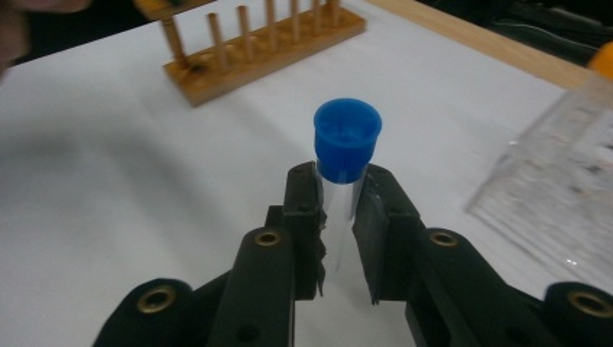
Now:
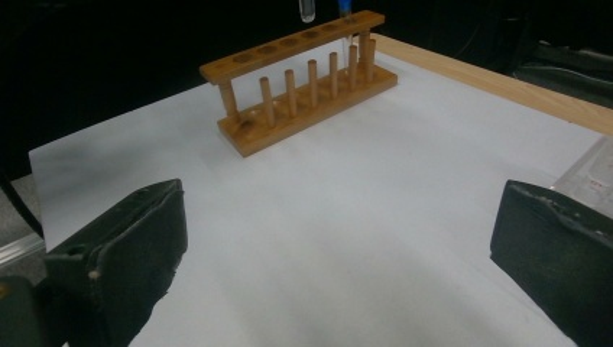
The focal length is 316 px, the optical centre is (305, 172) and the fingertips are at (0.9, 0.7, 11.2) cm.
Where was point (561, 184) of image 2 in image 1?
[522, 139]
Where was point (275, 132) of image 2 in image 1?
[229, 78]
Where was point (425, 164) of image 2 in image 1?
[388, 117]
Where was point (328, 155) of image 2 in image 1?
[287, 106]
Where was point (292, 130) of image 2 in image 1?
[249, 77]
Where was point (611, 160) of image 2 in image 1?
[573, 115]
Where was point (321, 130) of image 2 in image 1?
[281, 78]
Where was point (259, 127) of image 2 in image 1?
[210, 73]
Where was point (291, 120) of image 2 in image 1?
[247, 66]
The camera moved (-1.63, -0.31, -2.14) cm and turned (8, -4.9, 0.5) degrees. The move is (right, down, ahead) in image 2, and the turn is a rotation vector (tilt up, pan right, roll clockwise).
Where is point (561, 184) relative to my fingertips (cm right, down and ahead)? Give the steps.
Same point in image 1: (522, 139)
Lens distortion: small
Corrected for the turn = (522, 139) rotated by (-8, 4.9, -0.5) degrees = (563, 180)
Disparity in y = 180 - 184 = -4 px, too small to triangulate
Depth ≈ 19.3 cm
Right of the camera ≈ 15.8 cm
Down from the camera ≈ 0.7 cm
Offset = (right, down, depth) - fingertips = (15.8, 0.7, 19.3) - (0.9, 0.7, 11.2) = (14.9, 0.0, 8.1) cm
Would closing now pinch that exact spot? no
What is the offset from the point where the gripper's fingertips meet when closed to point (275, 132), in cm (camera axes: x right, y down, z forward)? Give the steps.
Same point in image 1: (229, 78)
Lens distortion: small
Corrected for the turn = (229, 78) rotated by (-8, 4.9, -0.5) degrees = (258, 126)
Disparity in x = 258 - 275 = -17 px
Pixels from centre = 258 - 305 = -47 px
Depth = (focal length · move right - pixels from centre · move ahead) / disparity = (316 · (-1.63) - (-47) · (-2.14)) / (-17) = (-515.08 - 100.58) / (-17) = -615.66 / (-17) = 36.2 cm
Right of the camera = (x - centre x) · depth / focal length = (275 - 305) · 36.2 / 316 = -3.4 cm
Down from the camera = (y - centre y) · depth / focal length = (132 - 172) · 36.2 / 316 = -4.6 cm
Offset = (right, down, depth) - fingertips = (-3.4, -4.6, 36.2) - (0.9, 0.7, 11.2) = (-4.3, -5.3, 25.0) cm
Would closing now pinch that exact spot? no
